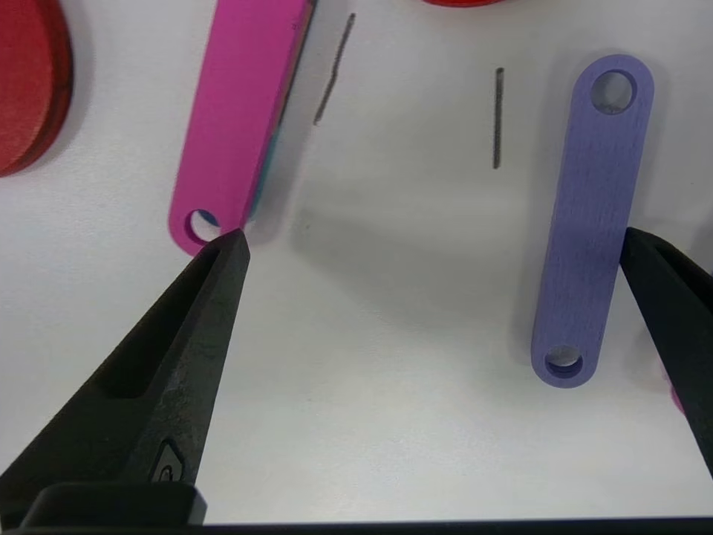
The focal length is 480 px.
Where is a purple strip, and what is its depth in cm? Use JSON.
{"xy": [592, 223], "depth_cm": 12.4}
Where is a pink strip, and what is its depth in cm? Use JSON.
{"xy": [243, 118], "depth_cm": 11.9}
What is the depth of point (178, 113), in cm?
12.9
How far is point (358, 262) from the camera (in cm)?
13.8
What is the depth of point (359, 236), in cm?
13.6
